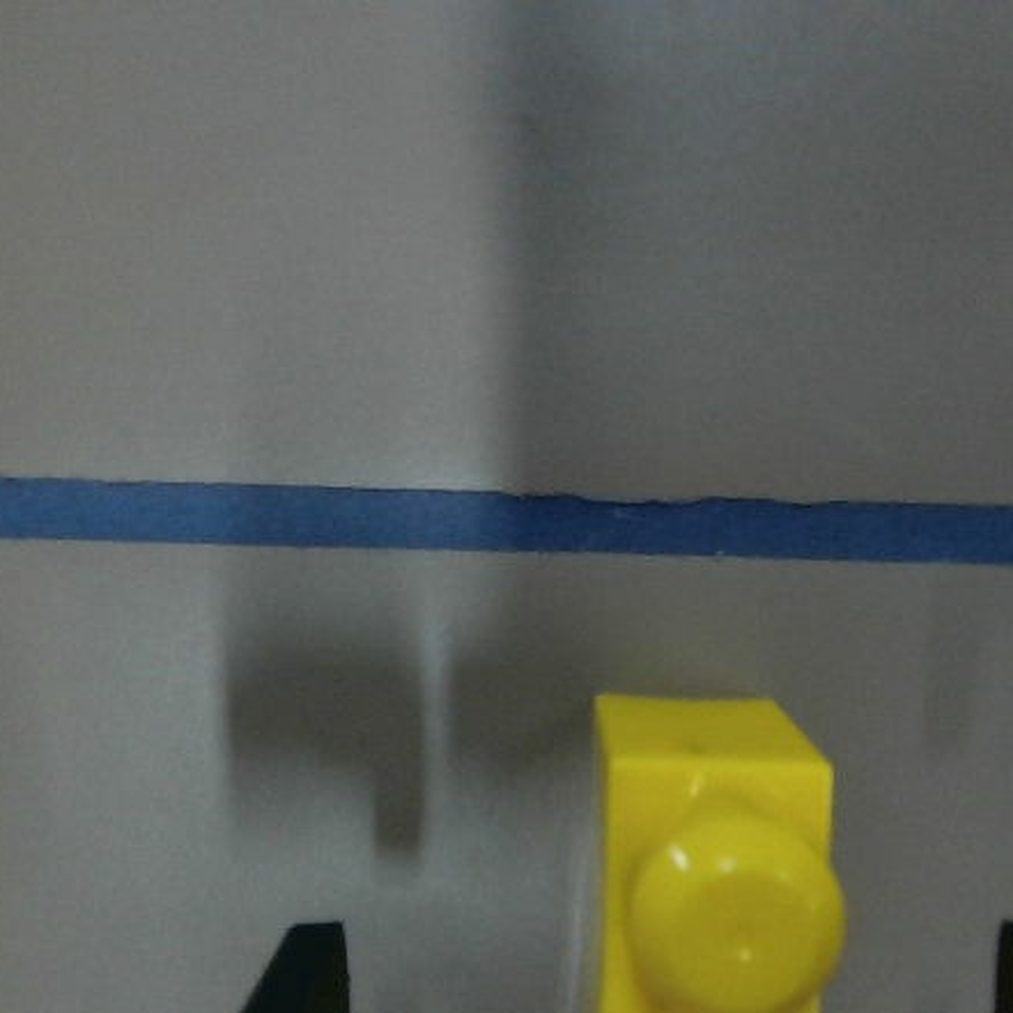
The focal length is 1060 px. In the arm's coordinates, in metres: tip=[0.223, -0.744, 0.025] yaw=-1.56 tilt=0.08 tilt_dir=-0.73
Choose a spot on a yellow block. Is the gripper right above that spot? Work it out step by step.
Yellow block: pixel (720, 890)
Where the gripper would land: (679, 937)
Offset right in the image ≈ 0.002 m
Offset up in the image ≈ 0.017 m
Image right, in the arm's axes = (cos(yaw), sin(yaw)) = (cos(-1.56), sin(-1.56)) = (0.011, -1.000)
Image up, in the arm's axes = (-sin(yaw), cos(yaw)) = (1.000, 0.011)
Move = offset right * image right + offset up * image up = 0.002 * (0.011, -1.000) + 0.017 * (1.000, 0.011) = (0.017, -0.002) m
New position = tip + move = (0.223, -0.744) + (0.017, -0.002) = (0.240, -0.746) m
Length of the move = sqrt(0.017^2 + (-0.002)^2) = 0.017 m
Lined up (within 0.02 m)? 0.017 < 0.02, so yes
